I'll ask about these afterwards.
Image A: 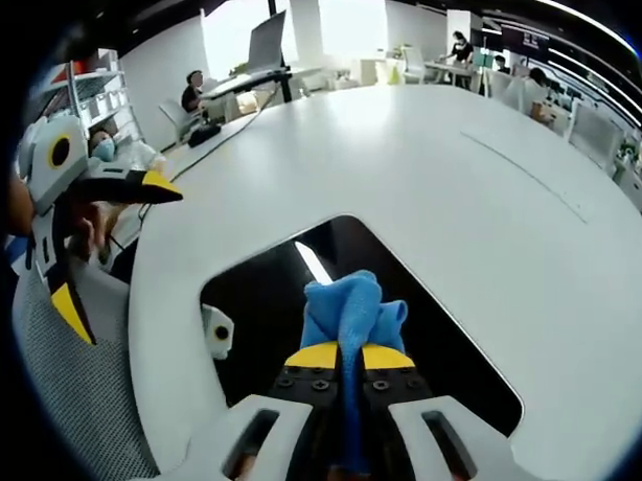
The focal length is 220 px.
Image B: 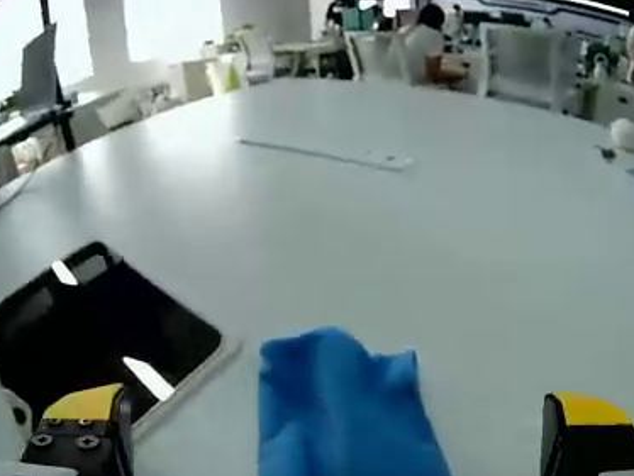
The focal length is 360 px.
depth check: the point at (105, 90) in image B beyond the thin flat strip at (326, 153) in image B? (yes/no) yes
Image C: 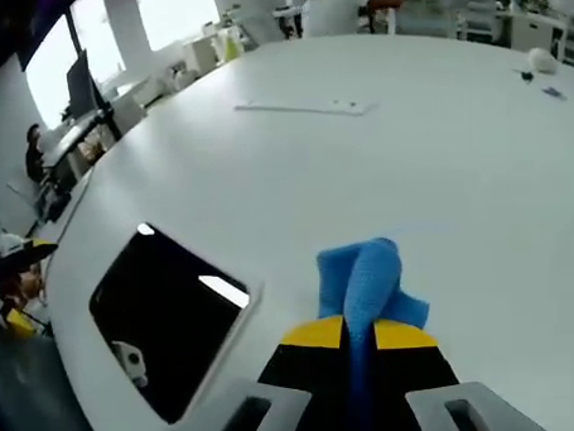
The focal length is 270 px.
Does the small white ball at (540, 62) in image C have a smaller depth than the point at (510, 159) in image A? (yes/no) no
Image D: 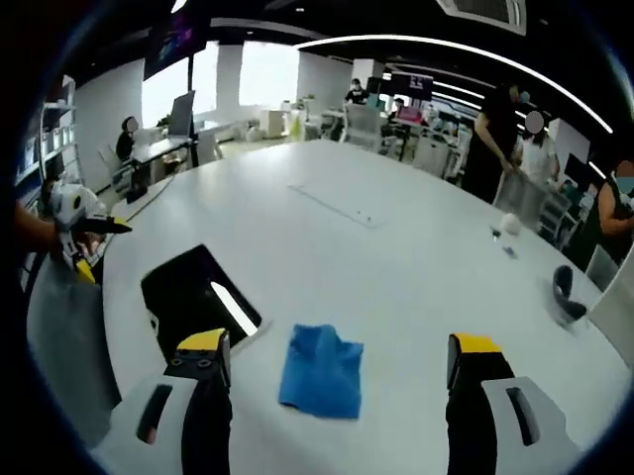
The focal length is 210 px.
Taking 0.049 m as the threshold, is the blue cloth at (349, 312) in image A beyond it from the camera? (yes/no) yes
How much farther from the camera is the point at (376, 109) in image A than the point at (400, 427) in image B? 0.276 m
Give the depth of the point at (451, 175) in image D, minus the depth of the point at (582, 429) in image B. 2.006 m
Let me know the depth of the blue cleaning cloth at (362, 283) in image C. approx. 0.106 m
